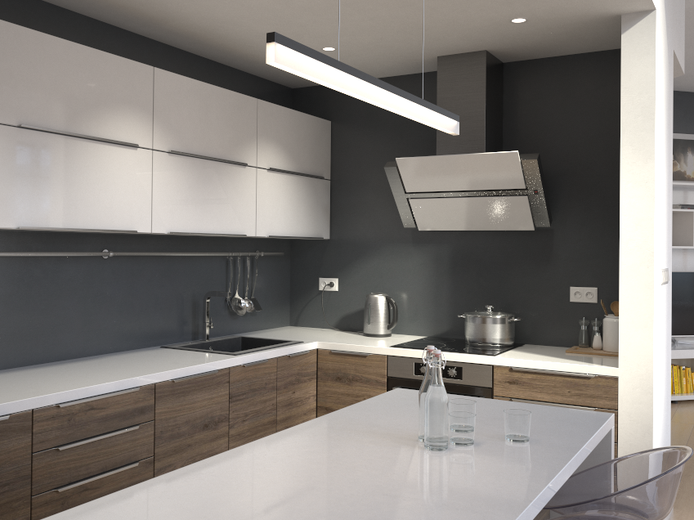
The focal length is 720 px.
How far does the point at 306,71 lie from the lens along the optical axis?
1.50 meters

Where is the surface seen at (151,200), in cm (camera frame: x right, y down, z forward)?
(-93, -28, 343)

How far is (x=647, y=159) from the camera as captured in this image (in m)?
3.33

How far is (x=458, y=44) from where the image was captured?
153 inches

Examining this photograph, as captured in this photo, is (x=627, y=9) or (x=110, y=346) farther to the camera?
(x=110, y=346)

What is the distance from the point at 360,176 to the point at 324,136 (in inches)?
14.2

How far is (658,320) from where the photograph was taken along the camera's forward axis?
11.4 feet

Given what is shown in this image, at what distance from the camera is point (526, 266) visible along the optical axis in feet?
13.8

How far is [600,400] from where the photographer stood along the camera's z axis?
3442mm

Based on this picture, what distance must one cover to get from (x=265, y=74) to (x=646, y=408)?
294 cm

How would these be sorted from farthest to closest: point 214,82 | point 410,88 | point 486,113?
point 410,88 → point 214,82 → point 486,113

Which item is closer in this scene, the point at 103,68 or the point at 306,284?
the point at 103,68

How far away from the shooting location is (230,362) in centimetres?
353

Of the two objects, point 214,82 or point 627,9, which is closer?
point 627,9

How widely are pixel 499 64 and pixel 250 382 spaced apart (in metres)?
2.29

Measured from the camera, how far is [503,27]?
359cm

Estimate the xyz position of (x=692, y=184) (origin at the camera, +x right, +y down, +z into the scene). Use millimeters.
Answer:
(3273, -717, 6893)

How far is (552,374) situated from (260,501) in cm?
232

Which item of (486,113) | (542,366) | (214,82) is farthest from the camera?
(214,82)

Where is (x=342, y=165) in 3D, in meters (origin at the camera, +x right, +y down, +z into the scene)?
(-0.03, -0.63, 4.81)

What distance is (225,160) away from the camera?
12.7 ft

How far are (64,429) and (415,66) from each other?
287 centimetres

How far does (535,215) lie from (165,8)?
2222mm
